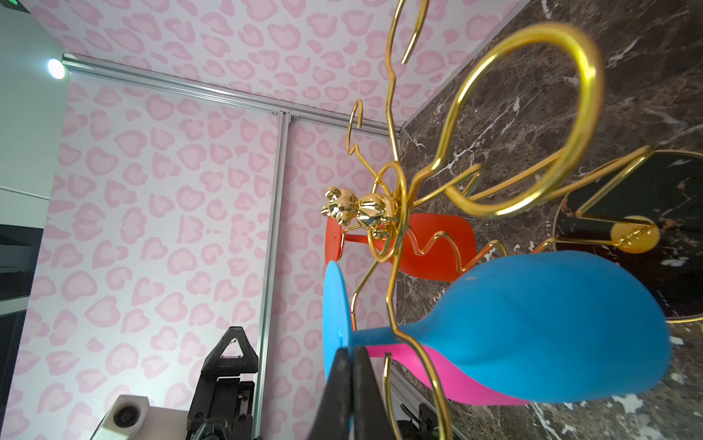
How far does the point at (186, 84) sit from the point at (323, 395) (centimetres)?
Looks like 88.2 cm.
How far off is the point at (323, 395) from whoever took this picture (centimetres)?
It's about 6.9 cm away.
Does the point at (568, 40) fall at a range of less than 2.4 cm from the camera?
nope
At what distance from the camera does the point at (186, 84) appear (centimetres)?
It's roughly 70.3 cm from the lens.
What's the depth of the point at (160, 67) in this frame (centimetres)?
Roughly 67.0 cm from the viewpoint.
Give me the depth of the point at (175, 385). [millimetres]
Its depth is about 652 mm.
